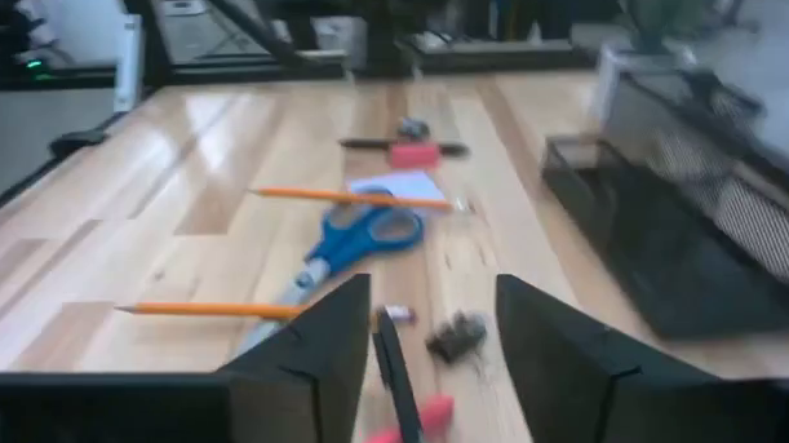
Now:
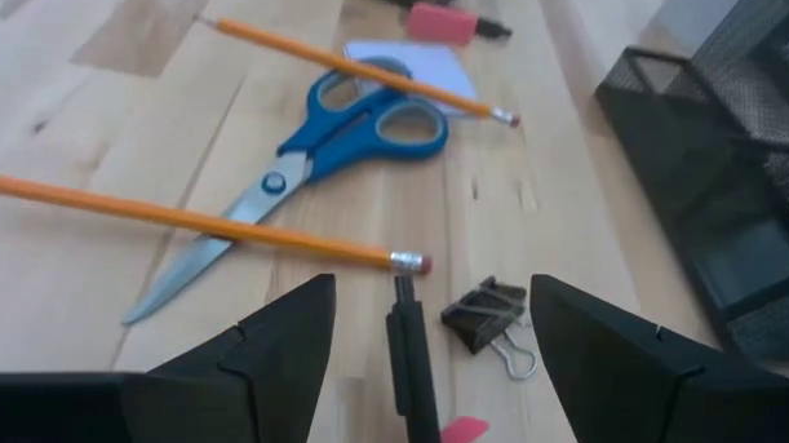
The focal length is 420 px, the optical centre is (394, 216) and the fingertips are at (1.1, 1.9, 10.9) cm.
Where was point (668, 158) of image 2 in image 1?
[589, 207]
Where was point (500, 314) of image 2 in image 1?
[469, 338]
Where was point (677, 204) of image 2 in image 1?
[604, 238]
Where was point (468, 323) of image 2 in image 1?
[445, 346]
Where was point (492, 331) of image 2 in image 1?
[463, 348]
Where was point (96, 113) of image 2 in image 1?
[191, 261]
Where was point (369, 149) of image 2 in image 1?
[368, 247]
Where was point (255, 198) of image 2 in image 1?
[292, 291]
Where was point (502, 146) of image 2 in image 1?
[467, 227]
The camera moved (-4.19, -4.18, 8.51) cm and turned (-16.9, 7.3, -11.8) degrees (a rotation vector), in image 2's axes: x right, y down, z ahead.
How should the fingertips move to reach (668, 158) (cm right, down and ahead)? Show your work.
Match in image 1: (589, 207)
Lens distortion: small
Corrected for the turn = (589, 207) rotated by (16.9, -7.3, 11.8) degrees = (543, 118)
Shift in x = 543 - 668 = -125 px
Pixels from centre = 543 - 394 = 149 px
Depth = (focal length * move right - pixels from centre * move ahead) / shift = (420 * (-4.19) - 149 * 8.51) / (-125) = (-1759.8 - 1267.99) / (-125) = -3027.79 / (-125) = 24.2 cm
Right of the camera: about 16.0 cm
Down from the camera: about -3.4 cm
From the fingertips = (right, down, depth) - fingertips = (16.0, -3.4, 24.2) - (1.1, 1.9, 10.9) = (14.9, -5.3, 13.3) cm
Would the fingertips close on that exact spot? no
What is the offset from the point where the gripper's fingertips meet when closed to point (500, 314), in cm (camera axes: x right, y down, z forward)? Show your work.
Match in image 1: (469, 338)
Lens distortion: small
Corrected for the turn = (469, 338) rotated by (16.9, -7.3, 11.8) degrees = (400, 217)
Shift in x = 400 - 500 = -100 px
Pixels from centre = 400 - 394 = 6 px
Depth = (focal length * move right - pixels from centre * move ahead) / shift = (420 * (-4.19) - 6 * 8.51) / (-100) = (-1759.8 - 51.06) / (-100) = -1810.86 / (-100) = 18.1 cm
Right of the camera = (x - centre x) * depth / focal length = (500 - 394) * 18.1 / 420 = 4.6 cm
Down from the camera = (y - centre y) * depth / focal length = (314 - 216) * 18.1 / 420 = 4.2 cm
From the fingertips = (right, down, depth) - fingertips = (4.6, 4.2, 18.1) - (1.1, 1.9, 10.9) = (3.5, 2.3, 7.2) cm
Would the fingertips close on that exact spot? no
